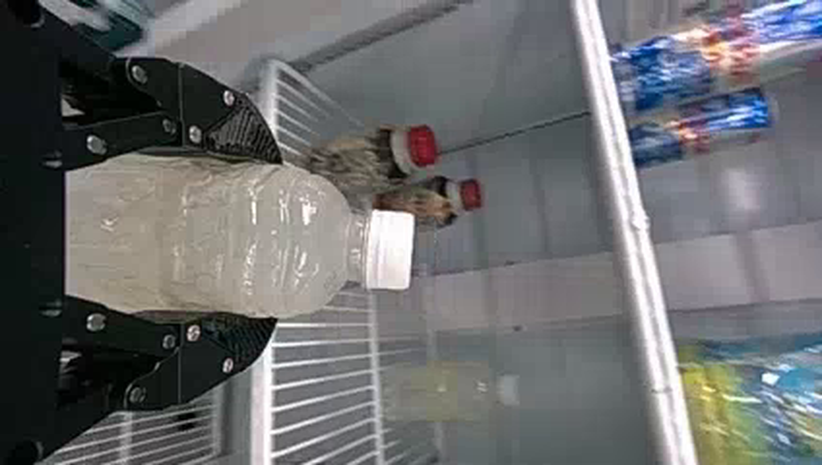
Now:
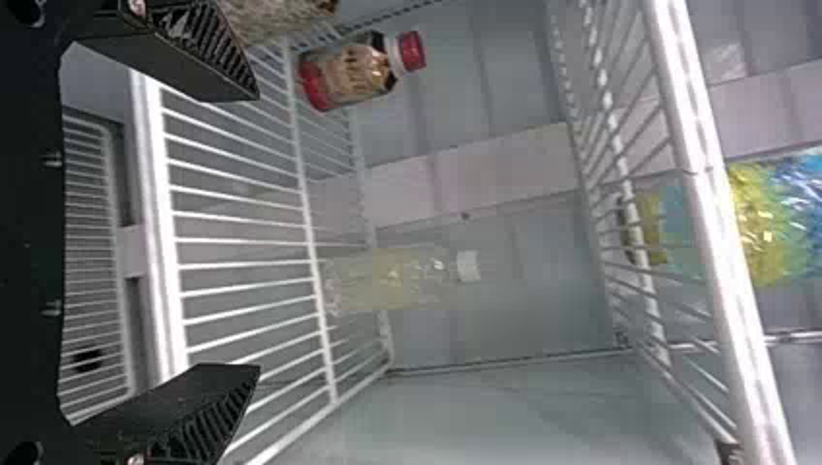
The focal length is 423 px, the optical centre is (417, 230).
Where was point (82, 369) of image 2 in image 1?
[180, 427]
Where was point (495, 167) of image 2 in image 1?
[545, 288]
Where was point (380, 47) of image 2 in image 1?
[444, 192]
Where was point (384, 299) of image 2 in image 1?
[433, 411]
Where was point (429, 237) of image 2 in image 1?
[482, 344]
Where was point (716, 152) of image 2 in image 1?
[674, 375]
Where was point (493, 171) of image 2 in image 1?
[543, 291]
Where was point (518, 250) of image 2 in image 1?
[566, 367]
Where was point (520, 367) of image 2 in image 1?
out of view
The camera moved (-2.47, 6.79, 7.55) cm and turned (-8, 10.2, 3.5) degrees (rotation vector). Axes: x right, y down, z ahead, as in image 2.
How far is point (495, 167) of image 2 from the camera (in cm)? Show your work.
In image 1: (545, 288)
Lens distortion: small
With the camera's turn undone = (545, 288) rotated by (8, -10.2, -3.5) degrees = (467, 222)
Shift in y = 222 - 167 = 55 px
Pixels from centre = 222 - 230 = -8 px
Depth = (focal length · move down - pixels from centre · move ahead) / shift = (423 · 6.79 - (-8) · 7.55) / 55 = (2872.17 - (-60.4)) / 55 = 2932.57 / 55 = 53.3 cm
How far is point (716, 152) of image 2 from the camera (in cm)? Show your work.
In image 1: (674, 375)
Lens distortion: small
With the camera's turn undone = (674, 375) rotated by (8, -10.2, -3.5) degrees = (579, 291)
Shift in y = 291 - 152 = 139 px
Pixels from centre = 291 - 230 = 61 px
Depth = (focal length · move down - pixels from centre · move ahead) / shift = (423 · 6.79 - 61 · 7.55) / 139 = (2872.17 - 460.55) / 139 = 2411.62 / 139 = 17.3 cm
